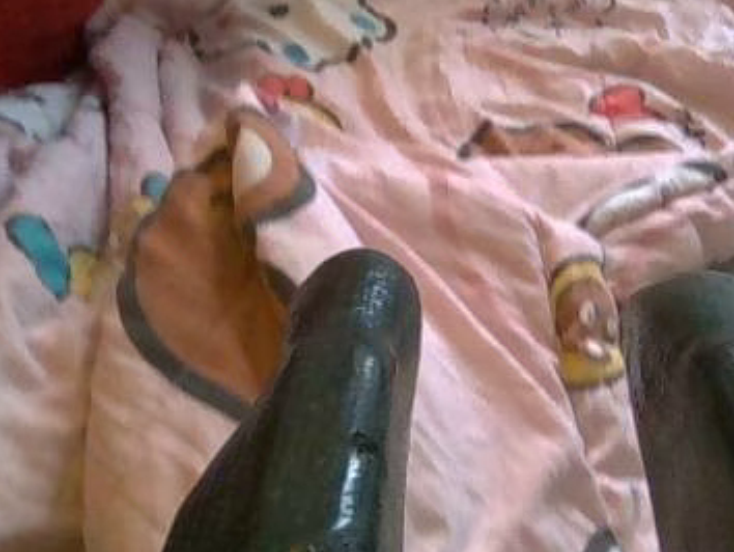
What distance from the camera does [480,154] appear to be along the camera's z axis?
0.585 m

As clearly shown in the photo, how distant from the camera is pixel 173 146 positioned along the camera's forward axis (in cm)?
53.0

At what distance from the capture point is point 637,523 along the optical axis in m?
0.365

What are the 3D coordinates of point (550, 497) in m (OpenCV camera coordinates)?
(0.078, 0.094, 0.347)

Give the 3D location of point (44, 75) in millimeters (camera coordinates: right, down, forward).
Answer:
(-257, -161, 697)

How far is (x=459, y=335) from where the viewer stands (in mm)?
393

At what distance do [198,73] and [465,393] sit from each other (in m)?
0.405

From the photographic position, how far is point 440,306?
1.315ft

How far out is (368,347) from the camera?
8.2 centimetres

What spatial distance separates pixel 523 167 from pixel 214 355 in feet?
0.904

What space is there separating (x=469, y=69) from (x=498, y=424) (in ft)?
1.340

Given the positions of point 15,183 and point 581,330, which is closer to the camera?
point 581,330

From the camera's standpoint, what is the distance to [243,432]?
0.075m

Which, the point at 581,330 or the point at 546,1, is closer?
the point at 581,330

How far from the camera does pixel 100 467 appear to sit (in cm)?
32.0

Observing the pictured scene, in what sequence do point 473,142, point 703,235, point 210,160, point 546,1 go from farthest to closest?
point 546,1
point 473,142
point 703,235
point 210,160

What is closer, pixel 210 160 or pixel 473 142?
pixel 210 160

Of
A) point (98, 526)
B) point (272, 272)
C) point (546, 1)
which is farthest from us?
point (546, 1)

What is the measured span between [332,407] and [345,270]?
0.031 meters

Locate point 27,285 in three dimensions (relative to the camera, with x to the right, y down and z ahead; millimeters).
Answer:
(-148, 4, 384)

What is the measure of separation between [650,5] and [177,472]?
692 millimetres

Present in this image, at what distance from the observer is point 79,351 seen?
14.37 inches

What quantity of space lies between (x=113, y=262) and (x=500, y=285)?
0.184m
